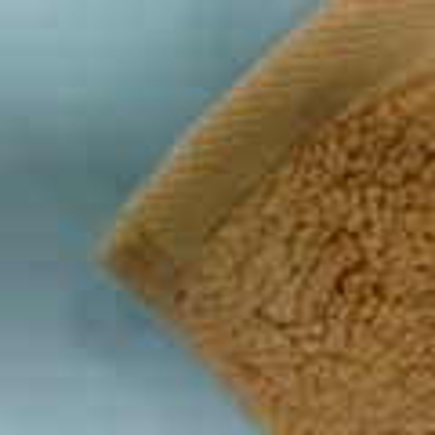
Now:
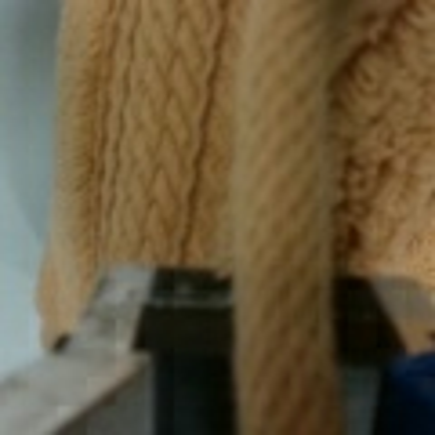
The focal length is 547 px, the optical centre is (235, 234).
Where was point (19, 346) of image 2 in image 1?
out of view
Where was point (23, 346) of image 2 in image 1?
out of view
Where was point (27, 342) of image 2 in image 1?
out of view
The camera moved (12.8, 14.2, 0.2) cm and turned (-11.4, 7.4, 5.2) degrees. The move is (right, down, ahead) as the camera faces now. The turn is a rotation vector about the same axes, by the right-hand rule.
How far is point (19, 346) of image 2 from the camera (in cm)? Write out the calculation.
Match in image 1: out of view, so can't triangulate
Depth by eye ≈ 21.9 cm
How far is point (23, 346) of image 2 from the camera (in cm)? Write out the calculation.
Match in image 1: out of view, so can't triangulate
Depth by eye ≈ 22.0 cm
